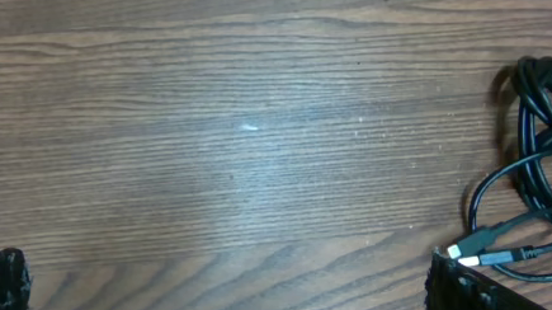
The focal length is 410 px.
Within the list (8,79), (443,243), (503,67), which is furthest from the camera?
(503,67)

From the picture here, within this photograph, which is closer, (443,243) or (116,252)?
(116,252)

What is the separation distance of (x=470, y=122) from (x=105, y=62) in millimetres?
265

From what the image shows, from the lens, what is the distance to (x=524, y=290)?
12.01 inches

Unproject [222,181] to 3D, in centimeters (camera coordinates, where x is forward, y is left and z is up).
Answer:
(27.8, 3.7, -1.7)

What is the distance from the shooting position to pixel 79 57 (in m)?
0.27

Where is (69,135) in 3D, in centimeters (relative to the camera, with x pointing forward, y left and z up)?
(26.4, 13.9, 1.3)

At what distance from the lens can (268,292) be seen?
0.28m

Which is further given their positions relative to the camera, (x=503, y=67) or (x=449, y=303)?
(x=503, y=67)

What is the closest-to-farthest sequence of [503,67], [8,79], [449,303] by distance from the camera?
1. [449,303]
2. [8,79]
3. [503,67]

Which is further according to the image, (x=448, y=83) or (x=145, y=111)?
(x=448, y=83)

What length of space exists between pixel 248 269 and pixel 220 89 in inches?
4.84

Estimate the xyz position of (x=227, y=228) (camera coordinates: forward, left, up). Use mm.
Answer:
(275, 33, -48)

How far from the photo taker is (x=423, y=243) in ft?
0.97

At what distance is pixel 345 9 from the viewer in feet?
1.01

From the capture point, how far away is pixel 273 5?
0.982ft

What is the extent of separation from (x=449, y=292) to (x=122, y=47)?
0.841ft

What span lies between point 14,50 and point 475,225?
338mm

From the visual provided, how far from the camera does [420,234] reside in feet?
0.97

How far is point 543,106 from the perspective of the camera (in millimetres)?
285

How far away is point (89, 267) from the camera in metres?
0.26

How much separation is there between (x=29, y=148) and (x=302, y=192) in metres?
0.18
